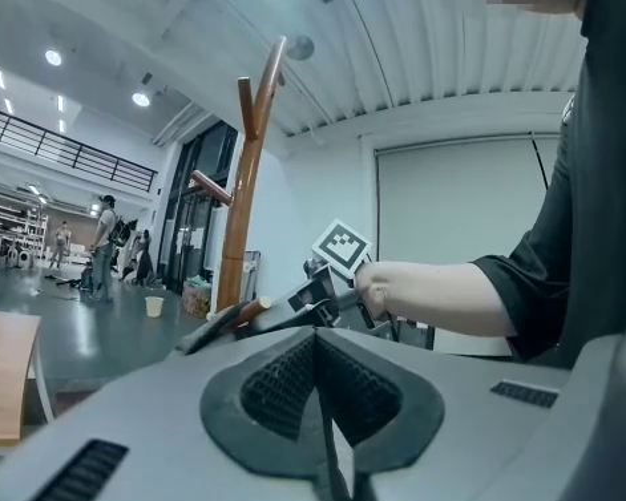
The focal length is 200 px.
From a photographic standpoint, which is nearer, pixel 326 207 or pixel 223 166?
pixel 326 207

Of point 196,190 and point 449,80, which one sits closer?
point 449,80

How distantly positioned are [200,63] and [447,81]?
2.21 meters

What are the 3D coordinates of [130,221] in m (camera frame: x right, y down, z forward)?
(-4.814, -0.676, 4.188)

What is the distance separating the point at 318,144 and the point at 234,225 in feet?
7.28

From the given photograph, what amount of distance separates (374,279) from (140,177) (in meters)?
6.19

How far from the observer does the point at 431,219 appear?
177.7 centimetres

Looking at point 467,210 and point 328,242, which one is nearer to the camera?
point 328,242

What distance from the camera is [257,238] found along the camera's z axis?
8.056ft

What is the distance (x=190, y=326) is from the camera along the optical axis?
2216mm

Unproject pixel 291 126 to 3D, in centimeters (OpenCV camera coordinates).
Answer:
(-26.1, -149.9, 216.1)

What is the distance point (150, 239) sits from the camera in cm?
390.6

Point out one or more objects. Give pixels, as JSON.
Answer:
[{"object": "thin black strap", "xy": [330, 455]}]

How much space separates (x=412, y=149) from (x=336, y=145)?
2.818ft

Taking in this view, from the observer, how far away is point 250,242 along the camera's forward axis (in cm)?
249.4

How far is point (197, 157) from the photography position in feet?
12.70

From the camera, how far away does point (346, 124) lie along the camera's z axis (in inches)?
78.04

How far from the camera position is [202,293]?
2.67 meters
